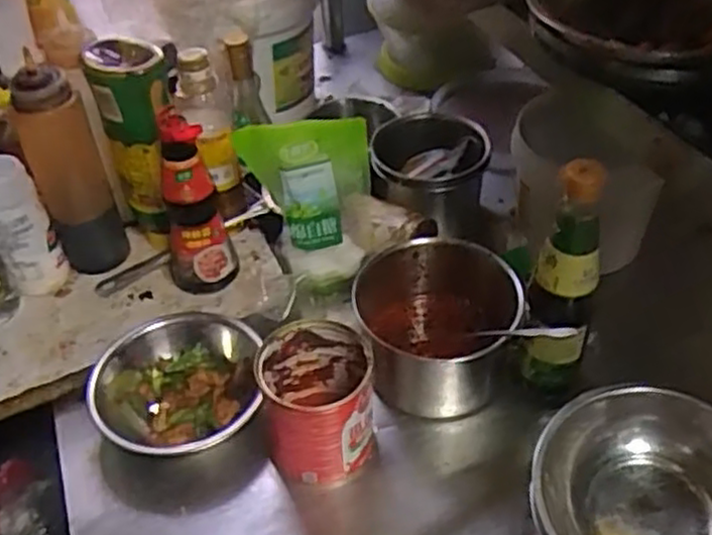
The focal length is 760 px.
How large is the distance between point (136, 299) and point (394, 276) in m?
0.288

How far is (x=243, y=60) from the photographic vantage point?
0.935m

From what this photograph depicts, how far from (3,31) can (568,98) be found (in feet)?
2.403

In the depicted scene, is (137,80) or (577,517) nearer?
(577,517)

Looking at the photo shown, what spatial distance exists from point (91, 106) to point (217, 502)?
1.406ft

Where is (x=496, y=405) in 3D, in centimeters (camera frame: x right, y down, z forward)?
(14.0, 13.7, 75.5)

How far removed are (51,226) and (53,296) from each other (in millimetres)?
84

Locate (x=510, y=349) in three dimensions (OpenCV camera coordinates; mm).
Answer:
(161, 85, 787)

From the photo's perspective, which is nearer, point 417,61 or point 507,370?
point 507,370

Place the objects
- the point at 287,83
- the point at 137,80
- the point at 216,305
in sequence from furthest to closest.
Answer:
1. the point at 287,83
2. the point at 216,305
3. the point at 137,80

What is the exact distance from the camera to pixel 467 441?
2.431 ft

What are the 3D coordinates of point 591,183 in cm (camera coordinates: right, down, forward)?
(18.8, -6.7, 60.6)

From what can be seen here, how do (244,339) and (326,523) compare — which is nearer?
(326,523)

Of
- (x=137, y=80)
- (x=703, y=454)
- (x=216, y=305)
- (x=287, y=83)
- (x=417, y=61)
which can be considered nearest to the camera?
(x=703, y=454)

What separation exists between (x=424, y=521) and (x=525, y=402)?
165 millimetres

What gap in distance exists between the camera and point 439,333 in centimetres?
78.3

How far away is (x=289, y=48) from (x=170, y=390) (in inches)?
21.56

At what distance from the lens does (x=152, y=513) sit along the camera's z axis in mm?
681

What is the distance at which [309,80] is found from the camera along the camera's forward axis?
3.719 ft

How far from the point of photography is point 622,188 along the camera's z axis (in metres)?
0.762

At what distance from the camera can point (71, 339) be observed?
797 mm

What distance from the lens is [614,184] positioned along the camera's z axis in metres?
0.752

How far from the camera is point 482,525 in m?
0.652
